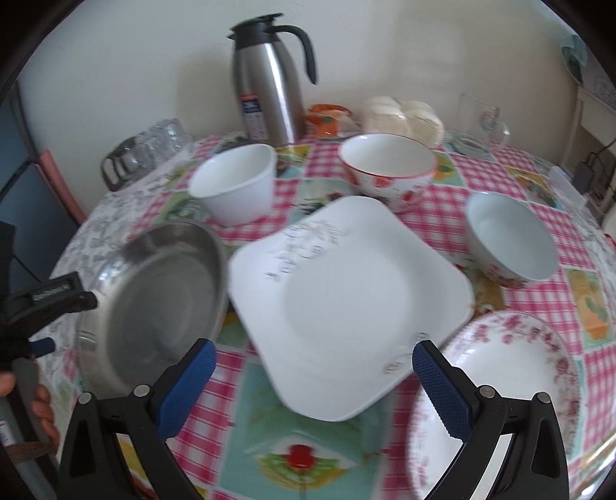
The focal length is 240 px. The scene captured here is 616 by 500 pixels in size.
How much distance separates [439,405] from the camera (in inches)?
2.80

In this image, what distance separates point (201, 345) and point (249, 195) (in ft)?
0.620

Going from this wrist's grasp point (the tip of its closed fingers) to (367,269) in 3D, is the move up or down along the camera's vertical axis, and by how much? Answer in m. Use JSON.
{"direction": "up", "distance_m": 0.038}

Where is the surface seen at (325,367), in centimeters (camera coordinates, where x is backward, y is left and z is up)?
(-14.6, -0.9, -6.3)

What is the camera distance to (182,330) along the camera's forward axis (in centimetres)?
17.8

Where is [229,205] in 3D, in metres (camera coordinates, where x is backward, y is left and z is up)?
(-0.240, 0.090, 0.071)

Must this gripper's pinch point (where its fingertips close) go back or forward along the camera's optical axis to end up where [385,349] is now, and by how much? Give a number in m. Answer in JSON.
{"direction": "forward", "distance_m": 0.020}

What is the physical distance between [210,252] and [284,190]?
133 mm

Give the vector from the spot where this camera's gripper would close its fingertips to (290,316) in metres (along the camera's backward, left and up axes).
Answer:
(-0.044, 0.017, 0.003)

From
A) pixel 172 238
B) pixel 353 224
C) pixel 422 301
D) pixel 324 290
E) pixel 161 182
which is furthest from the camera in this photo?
pixel 161 182

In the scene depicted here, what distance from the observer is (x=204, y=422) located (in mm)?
138

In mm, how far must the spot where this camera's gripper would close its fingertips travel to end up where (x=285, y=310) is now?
52

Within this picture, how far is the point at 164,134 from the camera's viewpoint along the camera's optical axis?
43.2 centimetres

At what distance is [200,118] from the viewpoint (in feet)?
1.674

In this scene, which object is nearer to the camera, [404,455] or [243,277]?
[404,455]

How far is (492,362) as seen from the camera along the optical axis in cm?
13.1

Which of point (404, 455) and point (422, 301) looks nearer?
point (404, 455)

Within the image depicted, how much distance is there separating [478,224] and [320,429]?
22.2 cm

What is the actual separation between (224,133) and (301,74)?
0.241 metres

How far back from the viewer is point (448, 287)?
150 millimetres

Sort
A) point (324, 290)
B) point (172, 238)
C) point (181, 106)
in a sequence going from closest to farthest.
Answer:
point (324, 290), point (172, 238), point (181, 106)

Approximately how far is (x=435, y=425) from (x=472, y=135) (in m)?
0.460

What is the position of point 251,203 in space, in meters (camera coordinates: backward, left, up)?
(-0.248, 0.067, 0.075)

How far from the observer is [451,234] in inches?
8.61

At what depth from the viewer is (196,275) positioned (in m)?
0.214

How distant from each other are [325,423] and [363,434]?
2.6cm

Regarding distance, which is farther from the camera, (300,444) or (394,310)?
(394,310)
